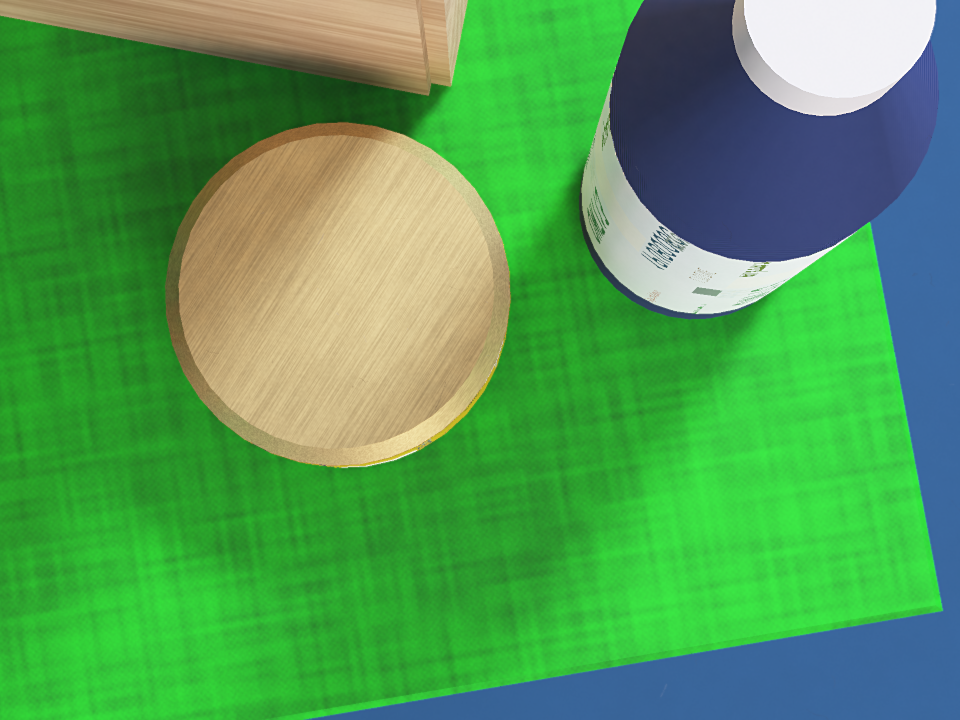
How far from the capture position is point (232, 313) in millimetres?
427

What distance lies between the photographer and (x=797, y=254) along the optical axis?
34.2 centimetres

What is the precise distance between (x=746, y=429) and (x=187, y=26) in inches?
6.96

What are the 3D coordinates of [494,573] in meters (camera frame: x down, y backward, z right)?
(0.056, -0.457, 0.004)

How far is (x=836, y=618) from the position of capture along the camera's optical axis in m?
0.46

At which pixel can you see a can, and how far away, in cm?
(338,295), 42.8 cm

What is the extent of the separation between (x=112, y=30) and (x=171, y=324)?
8.6 centimetres

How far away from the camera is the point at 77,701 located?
45.5 centimetres

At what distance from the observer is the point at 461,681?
0.46 metres

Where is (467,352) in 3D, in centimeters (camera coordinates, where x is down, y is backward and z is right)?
(-0.2, -42.7, -0.3)

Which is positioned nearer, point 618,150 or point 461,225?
point 618,150

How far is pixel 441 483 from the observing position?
0.46m

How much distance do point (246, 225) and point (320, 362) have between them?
0.126 ft

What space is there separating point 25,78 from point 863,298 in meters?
0.23

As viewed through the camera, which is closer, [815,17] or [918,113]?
[815,17]

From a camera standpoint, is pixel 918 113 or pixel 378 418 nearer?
pixel 918 113

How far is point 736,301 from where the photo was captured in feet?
1.39

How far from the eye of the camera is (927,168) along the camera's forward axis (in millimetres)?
1202
